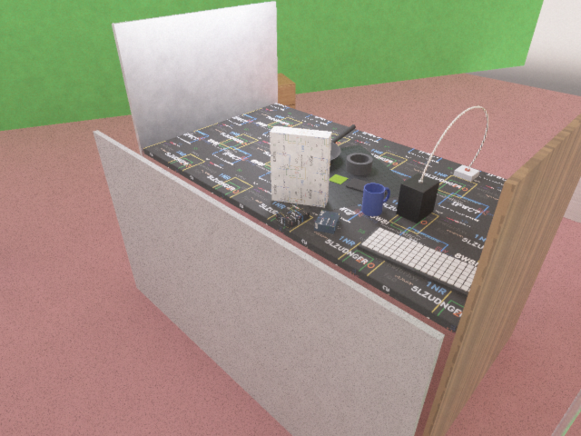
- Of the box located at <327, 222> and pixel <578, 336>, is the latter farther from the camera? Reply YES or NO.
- YES
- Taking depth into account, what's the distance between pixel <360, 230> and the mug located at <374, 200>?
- about 0.11 meters
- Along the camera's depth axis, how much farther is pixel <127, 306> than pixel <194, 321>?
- about 0.30 meters
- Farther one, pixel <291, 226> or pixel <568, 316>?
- pixel <568, 316>
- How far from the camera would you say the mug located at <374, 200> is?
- about 1.39 meters
